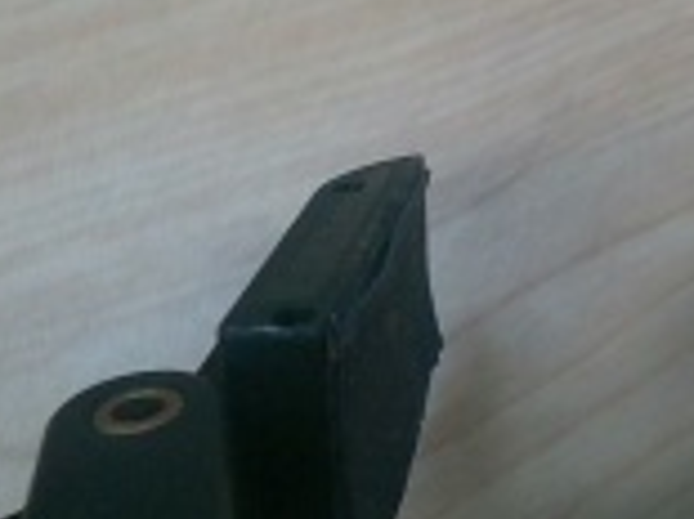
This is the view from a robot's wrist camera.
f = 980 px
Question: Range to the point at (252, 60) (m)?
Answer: 0.13 m.

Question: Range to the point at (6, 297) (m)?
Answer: 0.13 m.

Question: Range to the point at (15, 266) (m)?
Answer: 0.13 m.

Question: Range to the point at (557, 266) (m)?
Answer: 0.11 m.

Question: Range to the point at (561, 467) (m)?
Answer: 0.11 m.

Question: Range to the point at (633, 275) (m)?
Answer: 0.11 m.

